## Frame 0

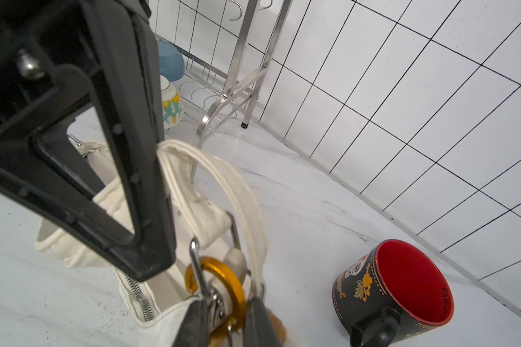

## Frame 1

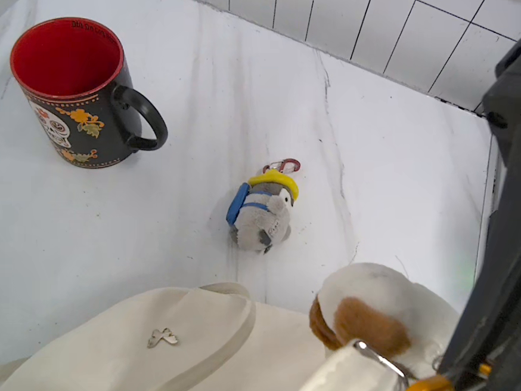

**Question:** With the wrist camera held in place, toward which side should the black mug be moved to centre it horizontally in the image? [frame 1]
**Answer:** Right

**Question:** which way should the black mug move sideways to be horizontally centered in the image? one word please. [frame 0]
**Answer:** Left

